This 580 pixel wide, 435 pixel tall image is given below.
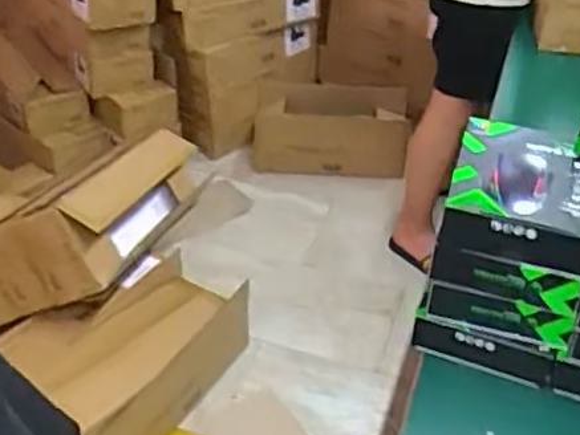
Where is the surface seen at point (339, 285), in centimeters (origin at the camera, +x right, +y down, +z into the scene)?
(13.2, 18.0, 200.4)

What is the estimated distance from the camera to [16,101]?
219.6 centimetres

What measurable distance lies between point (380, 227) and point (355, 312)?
1.137ft

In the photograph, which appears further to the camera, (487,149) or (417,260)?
(417,260)

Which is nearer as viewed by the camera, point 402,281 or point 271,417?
point 271,417

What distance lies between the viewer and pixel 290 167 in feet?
7.435

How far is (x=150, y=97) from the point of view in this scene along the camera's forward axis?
2164 mm

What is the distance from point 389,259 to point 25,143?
39.88 inches

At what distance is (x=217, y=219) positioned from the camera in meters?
2.081

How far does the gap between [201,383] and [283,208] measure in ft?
2.131

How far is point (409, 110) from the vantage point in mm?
2103

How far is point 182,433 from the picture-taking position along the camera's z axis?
5.142 ft

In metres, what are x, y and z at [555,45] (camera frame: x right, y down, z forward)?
(0.530, -0.343, 1.457)

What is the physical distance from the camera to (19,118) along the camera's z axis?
2.171 metres

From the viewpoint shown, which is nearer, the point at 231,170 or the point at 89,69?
the point at 89,69

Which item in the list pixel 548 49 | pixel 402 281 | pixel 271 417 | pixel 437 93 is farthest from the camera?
pixel 402 281

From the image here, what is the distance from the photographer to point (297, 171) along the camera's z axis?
227.1 cm

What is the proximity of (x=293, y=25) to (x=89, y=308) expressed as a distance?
42.89 inches

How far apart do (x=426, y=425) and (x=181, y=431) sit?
87.0 centimetres

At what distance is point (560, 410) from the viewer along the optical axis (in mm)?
810

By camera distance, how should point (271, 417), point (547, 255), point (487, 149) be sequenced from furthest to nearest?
point (271, 417) > point (487, 149) > point (547, 255)

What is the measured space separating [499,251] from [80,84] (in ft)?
5.248

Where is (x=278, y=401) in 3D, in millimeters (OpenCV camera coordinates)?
(-24, 395, 1649)
